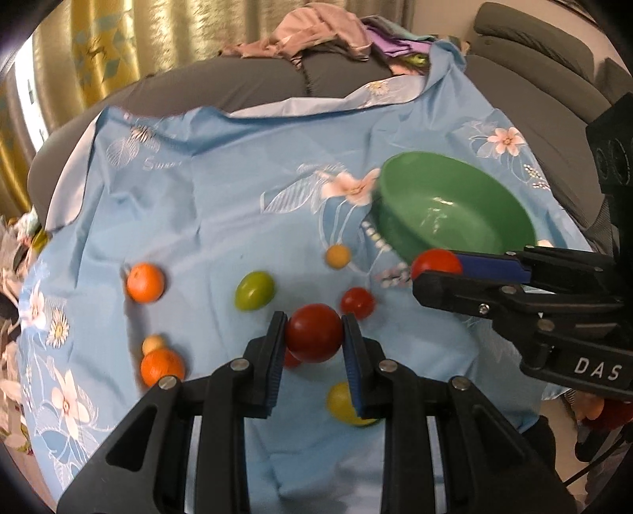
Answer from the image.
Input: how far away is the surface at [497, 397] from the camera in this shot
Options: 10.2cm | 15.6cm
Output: 15.6cm
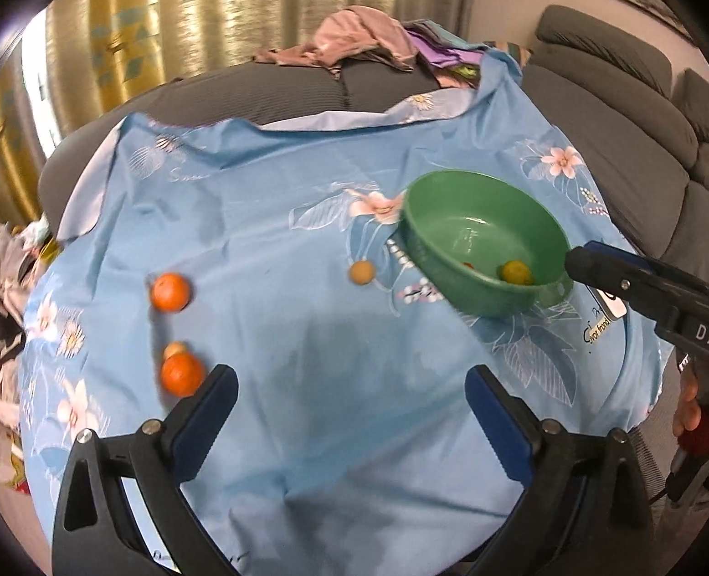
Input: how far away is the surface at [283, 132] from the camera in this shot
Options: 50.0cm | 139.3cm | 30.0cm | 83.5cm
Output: 50.0cm
